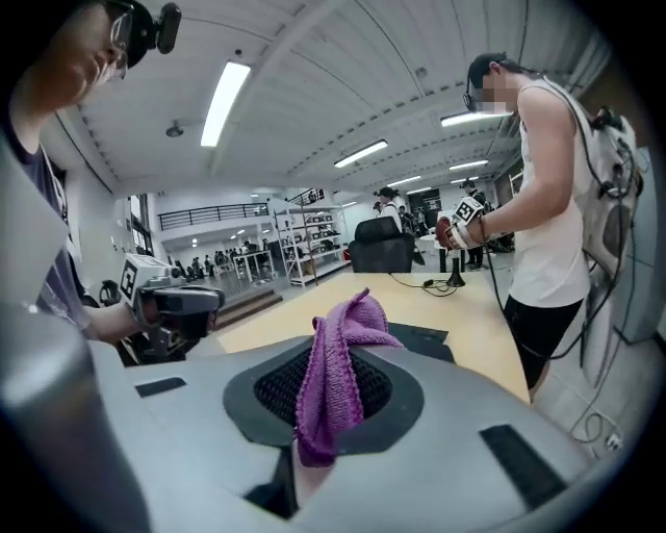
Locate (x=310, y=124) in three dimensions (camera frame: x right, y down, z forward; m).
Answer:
(-0.312, -2.212, 2.026)

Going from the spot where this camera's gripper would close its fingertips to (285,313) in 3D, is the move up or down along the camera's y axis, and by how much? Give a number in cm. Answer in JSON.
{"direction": "down", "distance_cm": 20.3}

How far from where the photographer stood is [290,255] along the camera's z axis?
3.733 metres

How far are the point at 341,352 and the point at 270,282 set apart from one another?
407.5cm

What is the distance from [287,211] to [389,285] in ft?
10.092

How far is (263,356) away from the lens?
0.069m

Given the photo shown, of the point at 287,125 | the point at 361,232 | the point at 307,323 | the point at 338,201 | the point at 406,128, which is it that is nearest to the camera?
the point at 307,323

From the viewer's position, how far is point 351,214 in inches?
189.26

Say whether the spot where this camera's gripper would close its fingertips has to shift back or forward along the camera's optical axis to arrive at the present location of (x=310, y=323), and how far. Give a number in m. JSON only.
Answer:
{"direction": "forward", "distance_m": 0.529}

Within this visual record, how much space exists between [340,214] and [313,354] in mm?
4758

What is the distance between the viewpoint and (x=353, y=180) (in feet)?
15.024

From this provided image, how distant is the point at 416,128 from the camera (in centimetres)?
231.9

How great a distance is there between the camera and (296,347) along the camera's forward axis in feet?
0.280

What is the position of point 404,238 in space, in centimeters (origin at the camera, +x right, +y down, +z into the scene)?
(53.1, -17.4, 106.3)

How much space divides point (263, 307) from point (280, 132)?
3.074 meters

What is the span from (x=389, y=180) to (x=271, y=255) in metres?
4.642

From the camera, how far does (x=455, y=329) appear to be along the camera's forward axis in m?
0.395

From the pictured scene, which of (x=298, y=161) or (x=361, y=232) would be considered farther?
(x=298, y=161)

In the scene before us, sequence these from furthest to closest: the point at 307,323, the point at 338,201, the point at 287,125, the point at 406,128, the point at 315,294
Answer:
the point at 338,201 → the point at 406,128 → the point at 287,125 → the point at 315,294 → the point at 307,323

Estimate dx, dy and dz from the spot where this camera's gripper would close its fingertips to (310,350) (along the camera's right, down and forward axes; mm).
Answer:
(-5, -2, -21)

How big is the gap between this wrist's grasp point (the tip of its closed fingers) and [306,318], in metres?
0.617

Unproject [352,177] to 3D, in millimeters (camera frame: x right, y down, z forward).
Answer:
(671, -2611, 4439)

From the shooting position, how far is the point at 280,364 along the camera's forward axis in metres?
0.065

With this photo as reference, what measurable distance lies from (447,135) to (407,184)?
243.4cm

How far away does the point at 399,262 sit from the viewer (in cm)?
110.2

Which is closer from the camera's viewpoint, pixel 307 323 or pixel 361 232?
pixel 307 323

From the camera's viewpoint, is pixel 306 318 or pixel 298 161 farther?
pixel 298 161
